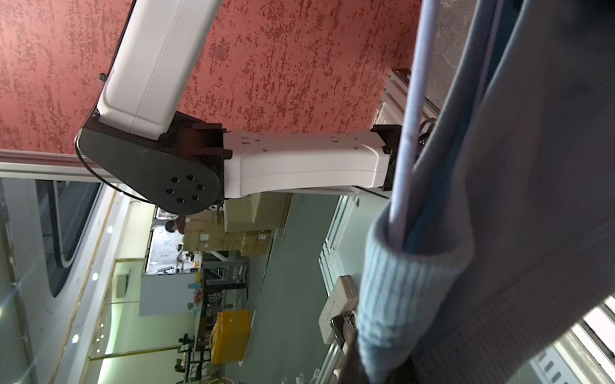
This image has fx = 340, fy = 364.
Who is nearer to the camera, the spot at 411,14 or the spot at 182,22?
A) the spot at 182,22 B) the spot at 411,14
A) the spot at 182,22
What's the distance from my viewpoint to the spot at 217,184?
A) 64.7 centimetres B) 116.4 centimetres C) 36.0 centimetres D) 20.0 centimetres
C) 36.0 centimetres
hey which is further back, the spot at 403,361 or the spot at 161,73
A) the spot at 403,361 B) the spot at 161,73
B) the spot at 161,73
